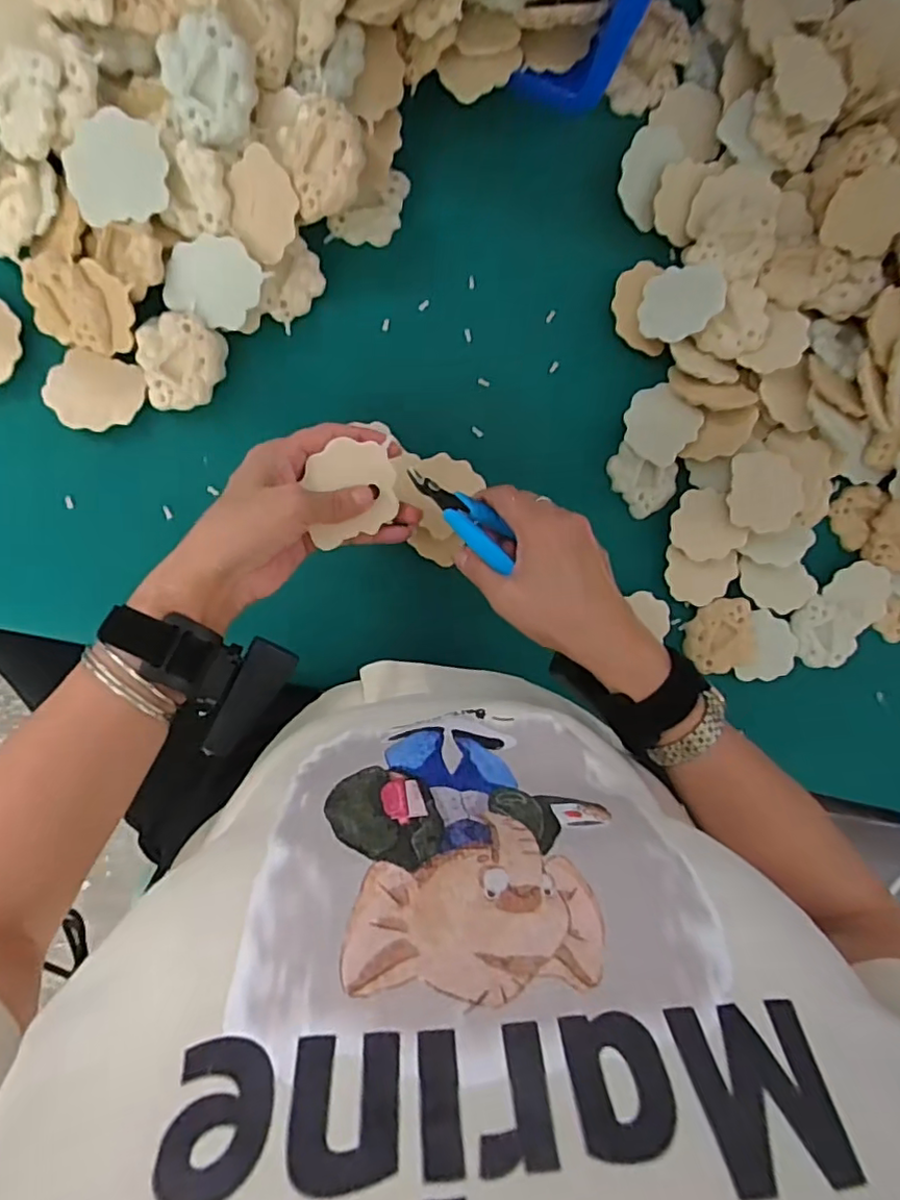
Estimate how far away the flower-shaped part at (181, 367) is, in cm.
44.1
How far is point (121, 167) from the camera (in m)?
0.386
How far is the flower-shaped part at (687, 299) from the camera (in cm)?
47.4
